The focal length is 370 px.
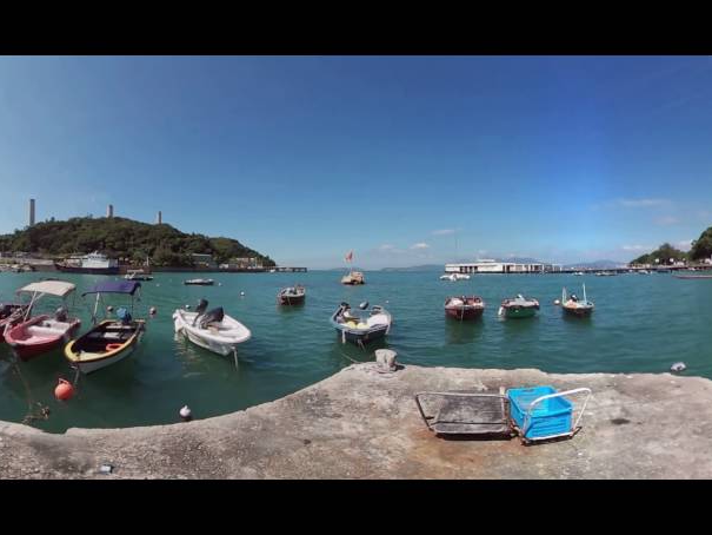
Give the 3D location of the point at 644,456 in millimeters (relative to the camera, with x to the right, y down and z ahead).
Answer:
(4780, 3145, 6220)

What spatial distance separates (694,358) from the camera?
17942mm

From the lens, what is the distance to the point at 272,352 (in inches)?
726

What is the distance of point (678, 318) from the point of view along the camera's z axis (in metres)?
30.1

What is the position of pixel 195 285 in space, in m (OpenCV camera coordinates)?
(-33.96, 3.99, 77.99)

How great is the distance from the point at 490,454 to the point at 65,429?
410 inches

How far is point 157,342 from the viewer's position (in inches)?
782

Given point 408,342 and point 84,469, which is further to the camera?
point 408,342

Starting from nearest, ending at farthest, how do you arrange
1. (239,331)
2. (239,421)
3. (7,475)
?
(7,475), (239,421), (239,331)

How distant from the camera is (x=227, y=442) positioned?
22.5 feet

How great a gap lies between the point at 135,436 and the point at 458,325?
23244 millimetres

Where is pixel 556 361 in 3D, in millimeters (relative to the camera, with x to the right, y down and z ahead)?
(9683, 4565, 18109)

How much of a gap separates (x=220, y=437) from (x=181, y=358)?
10.7m

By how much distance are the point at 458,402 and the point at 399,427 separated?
133 cm

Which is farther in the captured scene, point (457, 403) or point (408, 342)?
point (408, 342)

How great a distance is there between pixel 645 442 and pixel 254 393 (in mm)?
10446

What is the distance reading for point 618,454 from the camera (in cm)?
638

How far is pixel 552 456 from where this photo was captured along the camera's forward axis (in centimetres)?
647

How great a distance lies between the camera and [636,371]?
16.0 metres

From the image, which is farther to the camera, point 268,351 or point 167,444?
point 268,351

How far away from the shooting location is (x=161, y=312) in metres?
33.4

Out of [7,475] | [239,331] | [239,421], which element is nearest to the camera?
[7,475]

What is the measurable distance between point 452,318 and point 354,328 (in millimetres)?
13062
